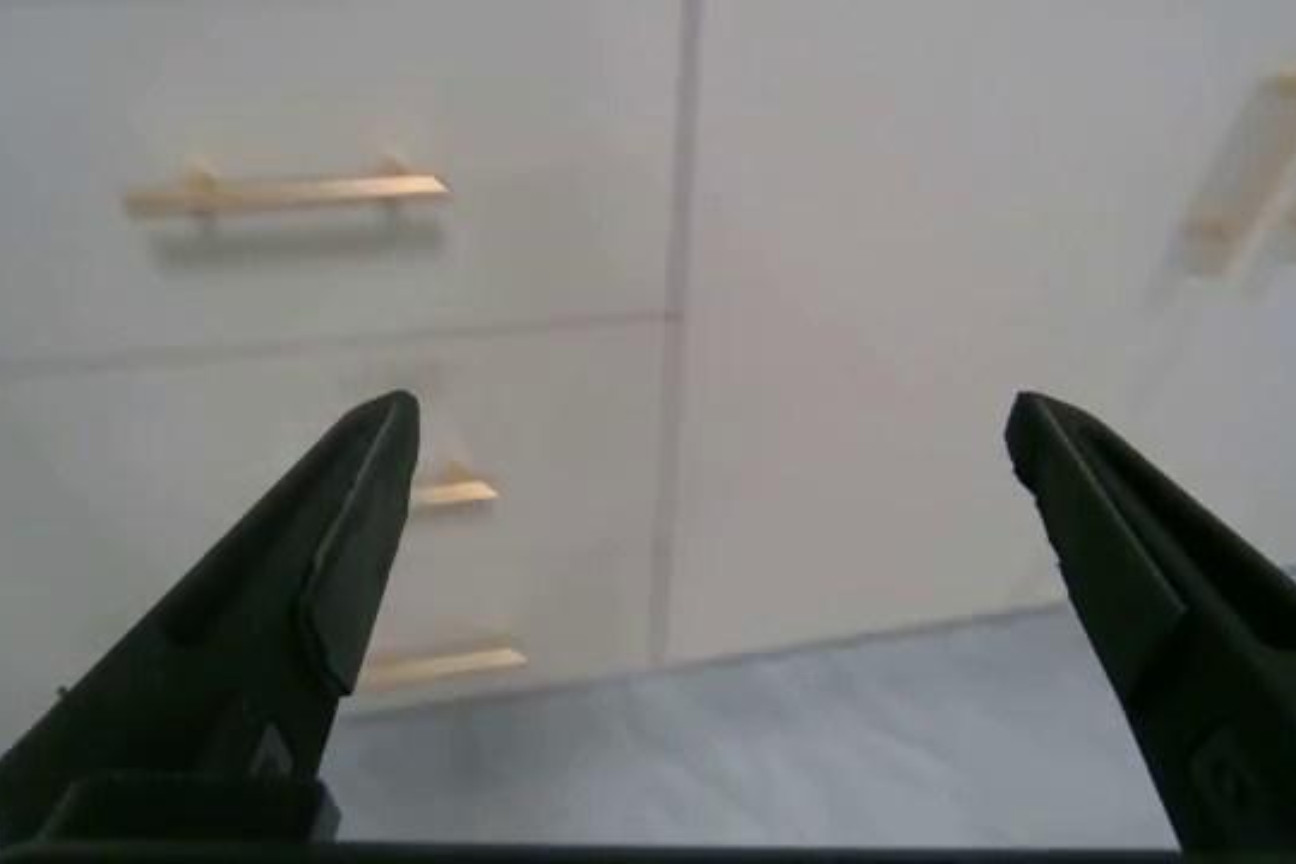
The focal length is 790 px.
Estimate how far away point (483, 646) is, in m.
0.706
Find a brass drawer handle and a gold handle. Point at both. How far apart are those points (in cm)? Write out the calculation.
Brass drawer handle: pixel (394, 673), depth ≈ 70.0 cm
Gold handle: pixel (202, 195), depth ≈ 39.3 cm
Gap across the image ≈ 33.7 cm
Depth gap = 70.0 - 39.3 = 30.7 cm
Distance = √(gap across the image² + depth gap²) = √(33.7² + 30.7²) = 45.6 cm
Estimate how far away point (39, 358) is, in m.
0.433
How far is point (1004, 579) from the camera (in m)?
0.860
